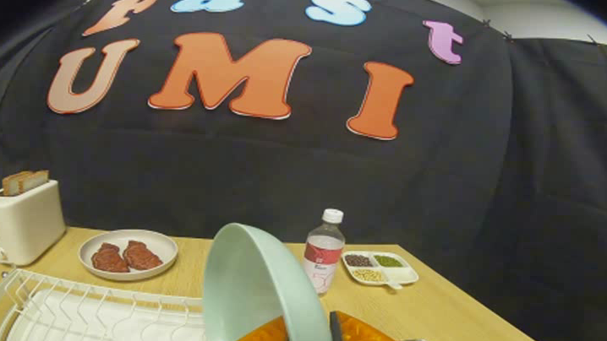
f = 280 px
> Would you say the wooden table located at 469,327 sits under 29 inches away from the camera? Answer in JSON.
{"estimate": true}
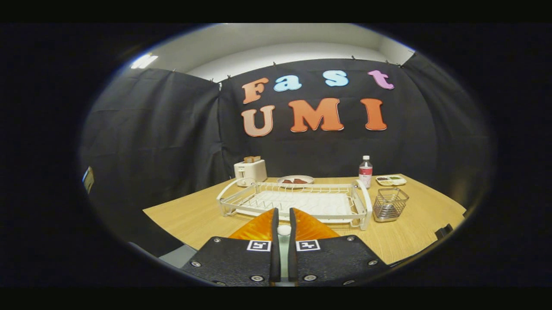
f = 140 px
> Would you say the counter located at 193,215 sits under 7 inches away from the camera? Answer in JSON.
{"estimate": false}
